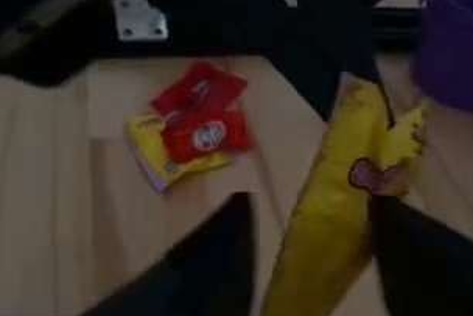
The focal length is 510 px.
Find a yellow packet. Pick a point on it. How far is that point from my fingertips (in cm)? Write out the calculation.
Where the fingertips would meet: at (322, 220), depth ≈ 11.0 cm
Yellow packet: at (367, 158), depth ≈ 10.1 cm
Ahead = object depth − fingertip depth = 10.1 − 11.0 = -0.9 cm
Right of the fingertips ≈ 0.8 cm
Down from the fingertips ≈ -1.4 cm
Total distance = √(ahead² + right² + down²) = √((-0.9)² + 0.8² + (-1.4)²) = 1.8 cm
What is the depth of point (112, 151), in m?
0.430
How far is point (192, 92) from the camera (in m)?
0.494
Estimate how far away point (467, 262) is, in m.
0.074
